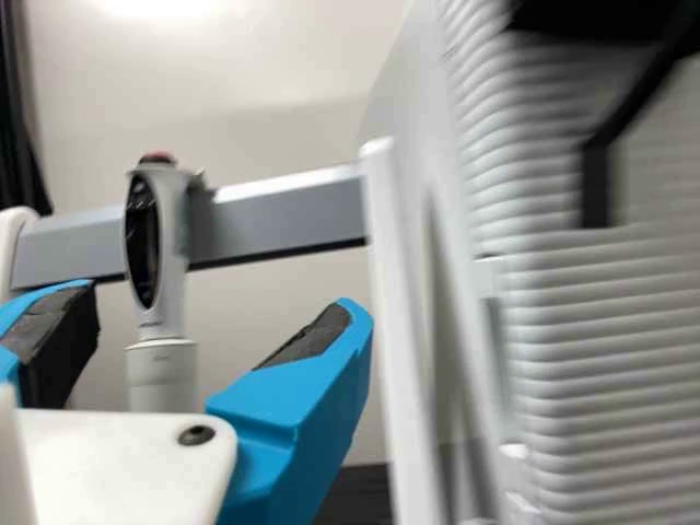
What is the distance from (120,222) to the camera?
31.9 centimetres

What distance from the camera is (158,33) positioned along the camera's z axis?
3.317 ft

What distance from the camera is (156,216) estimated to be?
0.959 feet

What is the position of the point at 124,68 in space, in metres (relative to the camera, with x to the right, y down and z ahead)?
(-0.477, -0.414, 1.023)

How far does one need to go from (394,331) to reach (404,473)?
6.9 cm

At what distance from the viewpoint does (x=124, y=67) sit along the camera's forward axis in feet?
3.358

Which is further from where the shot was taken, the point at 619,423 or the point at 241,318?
the point at 241,318

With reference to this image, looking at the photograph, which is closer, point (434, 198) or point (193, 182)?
point (434, 198)

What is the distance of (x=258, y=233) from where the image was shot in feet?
0.966

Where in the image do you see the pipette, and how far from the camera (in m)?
[151, 287], 0.289 m

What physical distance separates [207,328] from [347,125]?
0.482 m

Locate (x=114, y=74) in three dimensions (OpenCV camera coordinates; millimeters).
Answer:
(-500, -402, 1027)

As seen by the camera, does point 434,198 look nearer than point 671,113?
No

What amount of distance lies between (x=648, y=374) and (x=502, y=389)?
2.27 inches

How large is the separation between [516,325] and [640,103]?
0.095 meters

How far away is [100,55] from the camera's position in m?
1.038

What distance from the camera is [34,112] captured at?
3.498 ft

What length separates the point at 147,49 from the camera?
1014 mm
